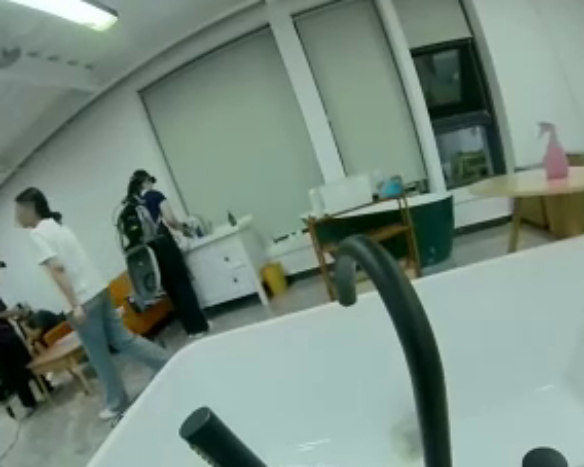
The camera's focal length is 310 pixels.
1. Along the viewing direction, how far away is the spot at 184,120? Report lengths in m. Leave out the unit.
3.3
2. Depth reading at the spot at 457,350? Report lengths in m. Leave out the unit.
0.8
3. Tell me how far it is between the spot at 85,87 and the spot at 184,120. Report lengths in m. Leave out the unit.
1.0
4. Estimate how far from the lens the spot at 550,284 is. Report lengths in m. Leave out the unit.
0.7
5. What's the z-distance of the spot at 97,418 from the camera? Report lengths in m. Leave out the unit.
1.8
